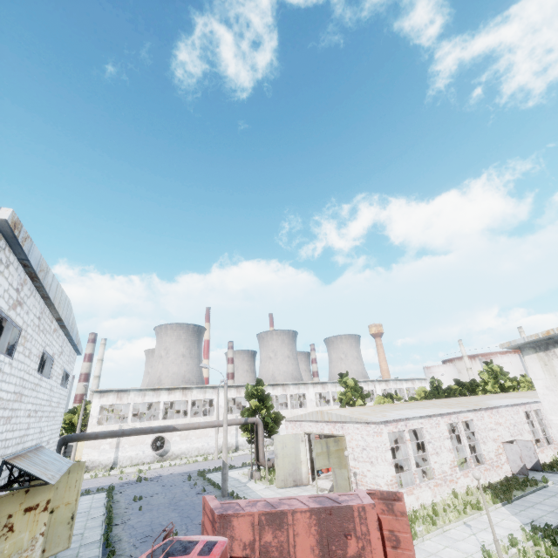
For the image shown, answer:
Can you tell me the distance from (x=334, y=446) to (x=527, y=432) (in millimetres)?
19651

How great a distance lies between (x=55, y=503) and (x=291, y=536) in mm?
13185

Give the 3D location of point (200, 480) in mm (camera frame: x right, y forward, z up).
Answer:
(-7809, 27922, -20200)

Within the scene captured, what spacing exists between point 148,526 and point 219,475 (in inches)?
515

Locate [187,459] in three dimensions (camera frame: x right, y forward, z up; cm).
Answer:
(-1239, 3759, -2438)

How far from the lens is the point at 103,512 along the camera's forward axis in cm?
2055

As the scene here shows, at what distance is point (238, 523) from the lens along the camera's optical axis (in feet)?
31.5

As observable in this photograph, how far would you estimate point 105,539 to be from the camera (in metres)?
15.9

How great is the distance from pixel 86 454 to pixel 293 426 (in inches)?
1144

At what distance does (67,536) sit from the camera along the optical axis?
14.5 m

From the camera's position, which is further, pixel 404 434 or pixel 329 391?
pixel 329 391

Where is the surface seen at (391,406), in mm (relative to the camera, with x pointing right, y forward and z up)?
(10070, 25078, -11481)

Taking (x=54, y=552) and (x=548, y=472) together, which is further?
(x=548, y=472)

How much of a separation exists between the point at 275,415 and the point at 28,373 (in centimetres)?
2559

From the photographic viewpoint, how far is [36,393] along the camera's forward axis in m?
12.5

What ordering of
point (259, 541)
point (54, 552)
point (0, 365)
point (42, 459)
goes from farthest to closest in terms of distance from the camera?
1. point (54, 552)
2. point (42, 459)
3. point (259, 541)
4. point (0, 365)

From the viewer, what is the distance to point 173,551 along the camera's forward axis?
794 cm

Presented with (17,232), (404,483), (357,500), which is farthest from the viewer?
(404,483)

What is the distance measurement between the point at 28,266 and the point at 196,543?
384 inches

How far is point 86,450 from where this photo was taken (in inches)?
1426

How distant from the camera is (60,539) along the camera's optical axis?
1419 cm

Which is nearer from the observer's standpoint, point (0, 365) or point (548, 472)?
point (0, 365)

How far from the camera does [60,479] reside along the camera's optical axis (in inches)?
579
